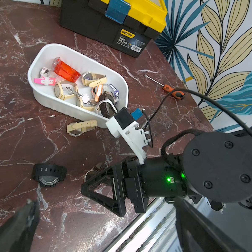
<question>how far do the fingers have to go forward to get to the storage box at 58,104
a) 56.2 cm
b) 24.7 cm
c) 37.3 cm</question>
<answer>b</answer>
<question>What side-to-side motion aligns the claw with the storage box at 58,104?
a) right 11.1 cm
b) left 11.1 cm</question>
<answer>b</answer>
